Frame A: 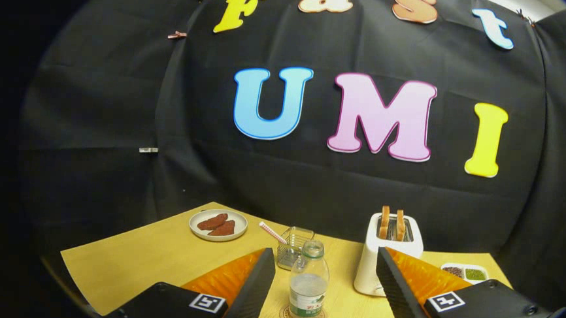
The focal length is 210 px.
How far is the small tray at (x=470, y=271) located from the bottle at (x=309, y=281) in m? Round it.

0.48 meters

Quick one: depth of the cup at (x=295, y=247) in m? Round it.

0.47 meters

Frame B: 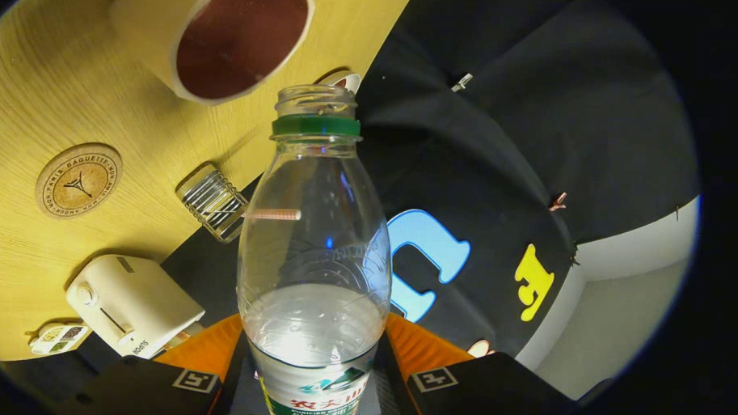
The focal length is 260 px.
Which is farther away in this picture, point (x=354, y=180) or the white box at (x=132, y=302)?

the white box at (x=132, y=302)

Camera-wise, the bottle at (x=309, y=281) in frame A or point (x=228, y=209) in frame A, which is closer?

the bottle at (x=309, y=281) in frame A

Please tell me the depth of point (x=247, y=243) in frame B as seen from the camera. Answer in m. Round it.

0.09 meters

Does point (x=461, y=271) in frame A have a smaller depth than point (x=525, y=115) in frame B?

yes

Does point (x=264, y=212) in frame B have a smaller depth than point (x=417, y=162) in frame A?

yes

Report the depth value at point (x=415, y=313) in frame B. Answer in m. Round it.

0.72 meters

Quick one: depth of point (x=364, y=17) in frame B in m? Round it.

0.34 meters

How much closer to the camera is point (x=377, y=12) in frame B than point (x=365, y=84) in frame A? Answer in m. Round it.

0.29 meters

